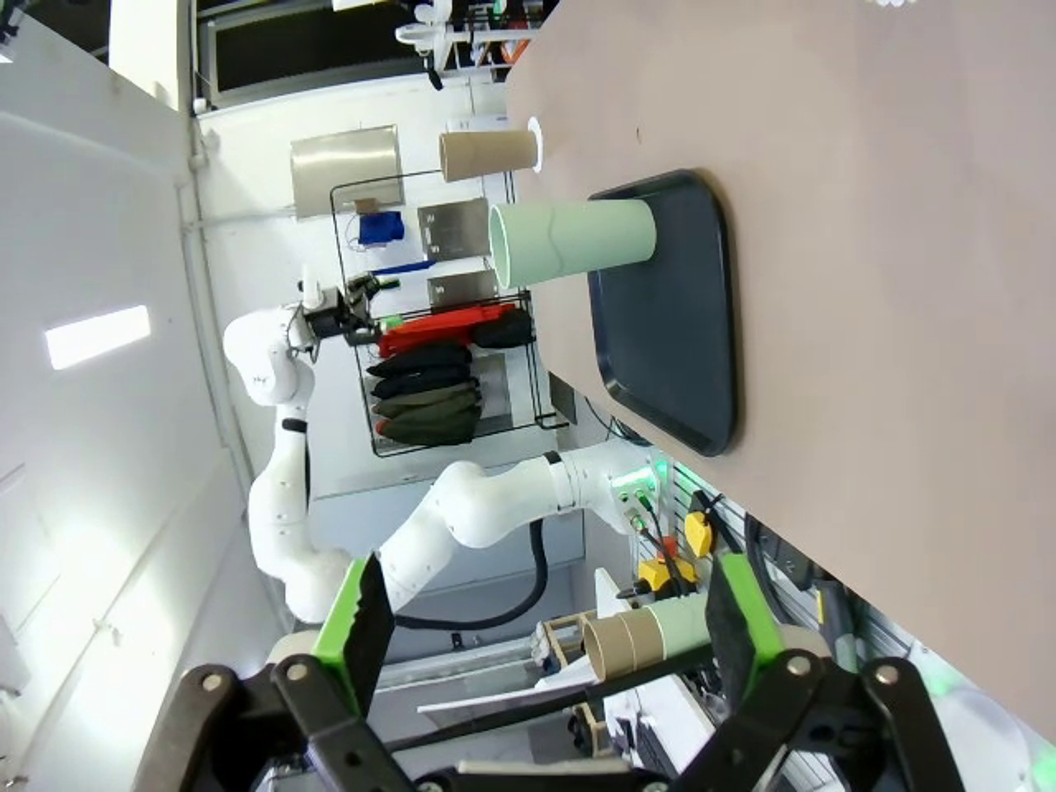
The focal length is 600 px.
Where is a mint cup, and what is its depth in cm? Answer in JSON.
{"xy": [540, 240], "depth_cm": 54.2}
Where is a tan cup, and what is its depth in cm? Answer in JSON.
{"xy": [471, 155], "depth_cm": 89.6}
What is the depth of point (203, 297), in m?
3.649
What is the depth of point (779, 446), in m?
0.444
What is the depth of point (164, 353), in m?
3.022
